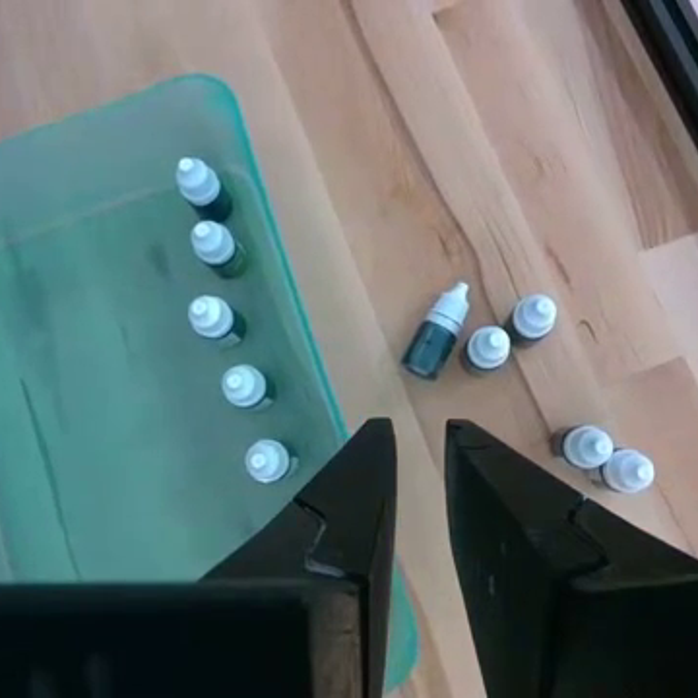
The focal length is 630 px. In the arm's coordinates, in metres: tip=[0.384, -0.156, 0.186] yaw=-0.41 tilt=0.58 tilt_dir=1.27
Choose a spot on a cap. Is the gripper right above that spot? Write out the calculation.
Cap: at (268, 458)
Spot straight below the gripper: (422, 472)
Gap right in the image ~ -0.063 m
Gap up in the image ~ 0.005 m
Image right, in the arm's axes = (cos(yaw), sin(yaw)) = (cos(-0.41), sin(-0.41)) = (0.917, -0.399)
Image up, in the arm's axes = (-sin(yaw), cos(yaw)) = (0.399, 0.917)
Move = gap right * image right + gap up * image up = -0.063 * (0.917, -0.399) + 0.005 * (0.399, 0.917) = (-0.056, 0.030) m
New position = tip + move = (0.384, -0.156) + (-0.056, 0.030) = (0.328, -0.126) m
Distance to move = sqrt((-0.056)**2 + 0.030**2) = 0.064 m
Lined up (within 0.02 m)? 0.064 >= 0.02, so no
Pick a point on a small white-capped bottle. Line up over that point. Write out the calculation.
Small white-capped bottle: at (216, 320)
Spot straight below the gripper: (422, 472)
Gap right in the image ~ -0.088 m
Gap up in the image ~ 0.063 m
Image right, in the arm's axes = (cos(yaw), sin(yaw)) = (cos(-0.41), sin(-0.41)) = (0.917, -0.399)
Image up, in the arm's axes = (-sin(yaw), cos(yaw)) = (0.399, 0.917)
Move = gap right * image right + gap up * image up = -0.088 * (0.917, -0.399) + 0.063 * (0.399, 0.917) = (-0.056, 0.093) m
New position = tip + move = (0.384, -0.156) + (-0.056, 0.093) = (0.328, -0.063) m
Distance to move = sqrt((-0.056)**2 + 0.093**2) = 0.109 m
Lined up before moving (within 0.02 m)? 0.109 >= 0.02, so no
